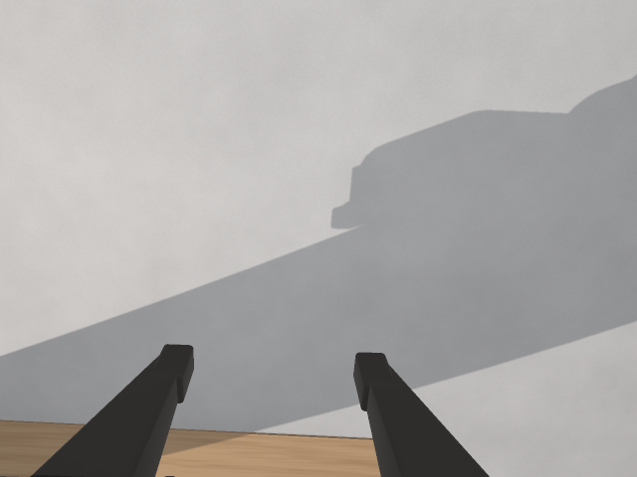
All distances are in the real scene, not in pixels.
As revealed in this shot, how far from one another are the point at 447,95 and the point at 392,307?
4.03 inches

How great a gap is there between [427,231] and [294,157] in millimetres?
72

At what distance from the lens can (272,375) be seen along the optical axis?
0.23 m

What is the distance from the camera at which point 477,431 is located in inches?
9.90

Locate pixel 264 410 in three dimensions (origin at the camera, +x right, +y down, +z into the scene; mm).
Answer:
(-31, 96, 238)

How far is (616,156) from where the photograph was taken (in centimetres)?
20.5

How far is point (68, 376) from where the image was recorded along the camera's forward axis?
8.78 inches

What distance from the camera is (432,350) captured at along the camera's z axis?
23.2 cm

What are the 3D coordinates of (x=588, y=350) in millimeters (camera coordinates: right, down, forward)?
(139, 58, 238)

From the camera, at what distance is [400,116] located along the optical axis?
0.629 feet

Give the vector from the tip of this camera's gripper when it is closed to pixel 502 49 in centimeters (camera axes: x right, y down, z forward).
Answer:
(8.9, -11.6, 5.4)

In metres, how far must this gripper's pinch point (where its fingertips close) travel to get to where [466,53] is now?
0.15

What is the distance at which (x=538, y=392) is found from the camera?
0.803 ft

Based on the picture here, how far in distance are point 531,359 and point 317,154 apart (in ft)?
0.51

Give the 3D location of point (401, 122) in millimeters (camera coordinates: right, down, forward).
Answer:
(36, -50, 193)

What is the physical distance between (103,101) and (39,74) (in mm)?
28

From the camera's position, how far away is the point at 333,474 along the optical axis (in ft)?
0.83

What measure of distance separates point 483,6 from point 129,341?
0.734 ft

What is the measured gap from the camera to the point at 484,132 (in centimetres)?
19.7

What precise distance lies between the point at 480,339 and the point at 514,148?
0.10 metres
